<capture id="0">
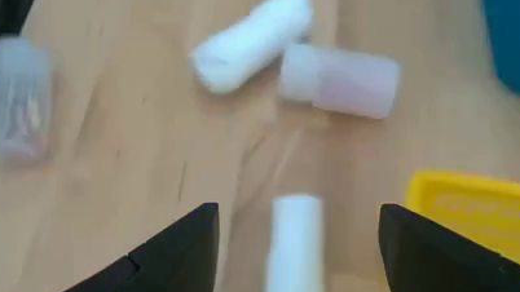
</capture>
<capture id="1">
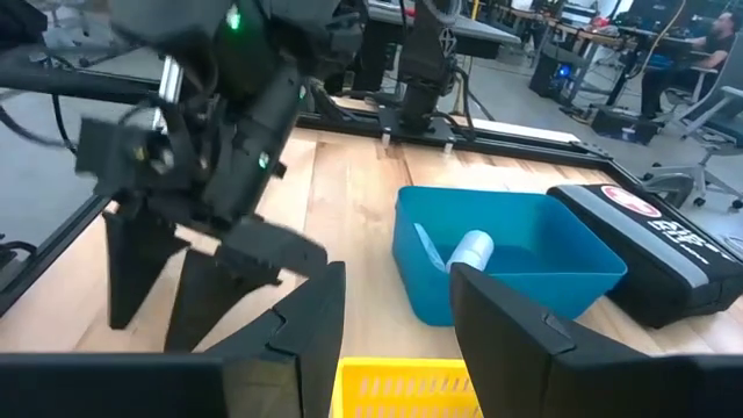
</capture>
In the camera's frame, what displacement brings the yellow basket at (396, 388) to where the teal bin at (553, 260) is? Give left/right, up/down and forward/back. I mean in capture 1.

7.1 inches to the right, 2.0 inches up, 7.1 inches forward

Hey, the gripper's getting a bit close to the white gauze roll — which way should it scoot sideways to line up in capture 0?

left

